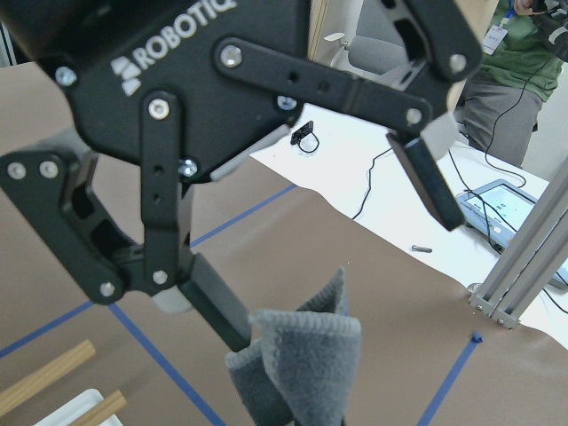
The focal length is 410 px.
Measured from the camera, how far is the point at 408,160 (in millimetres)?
147

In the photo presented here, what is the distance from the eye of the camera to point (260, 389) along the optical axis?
150mm

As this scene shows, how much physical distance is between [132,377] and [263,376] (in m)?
0.383

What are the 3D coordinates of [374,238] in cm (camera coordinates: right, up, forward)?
(15.3, -4.6, 70.4)

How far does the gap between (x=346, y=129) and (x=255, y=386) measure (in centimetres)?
113.7

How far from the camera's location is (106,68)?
0.378 feet

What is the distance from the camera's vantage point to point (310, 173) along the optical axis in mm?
1017

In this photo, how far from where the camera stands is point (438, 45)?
0.128 m

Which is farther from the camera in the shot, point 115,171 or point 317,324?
point 115,171

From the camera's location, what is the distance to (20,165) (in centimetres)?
12.8

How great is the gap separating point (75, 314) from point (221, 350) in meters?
0.192

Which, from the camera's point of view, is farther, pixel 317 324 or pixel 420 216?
pixel 420 216

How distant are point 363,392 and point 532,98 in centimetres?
120.3

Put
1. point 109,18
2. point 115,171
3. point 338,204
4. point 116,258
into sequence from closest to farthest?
point 109,18 → point 116,258 → point 115,171 → point 338,204

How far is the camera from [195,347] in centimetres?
50.6

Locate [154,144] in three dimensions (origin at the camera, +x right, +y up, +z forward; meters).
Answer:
(-0.040, 0.021, 0.125)

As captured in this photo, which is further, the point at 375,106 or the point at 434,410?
the point at 434,410

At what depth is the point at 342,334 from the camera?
0.405 ft

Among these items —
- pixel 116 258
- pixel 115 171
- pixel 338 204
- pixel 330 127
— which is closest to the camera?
pixel 116 258

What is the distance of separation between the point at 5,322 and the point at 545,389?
68.1 cm

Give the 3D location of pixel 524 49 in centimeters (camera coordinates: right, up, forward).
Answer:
(74.7, 50.7, 127.4)

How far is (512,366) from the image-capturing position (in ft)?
1.775

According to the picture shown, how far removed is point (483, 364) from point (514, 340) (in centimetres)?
7.2
